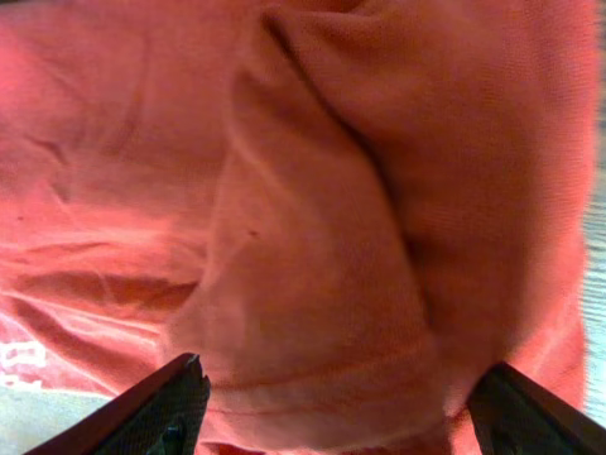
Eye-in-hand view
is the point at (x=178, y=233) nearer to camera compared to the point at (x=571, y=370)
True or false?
False
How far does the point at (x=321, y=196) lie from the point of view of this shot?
10.0 cm
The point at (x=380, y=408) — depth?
9.4 cm
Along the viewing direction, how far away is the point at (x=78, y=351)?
22.5 cm
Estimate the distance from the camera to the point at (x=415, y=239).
9.8 cm
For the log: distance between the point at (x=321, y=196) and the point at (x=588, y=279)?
8.1 cm
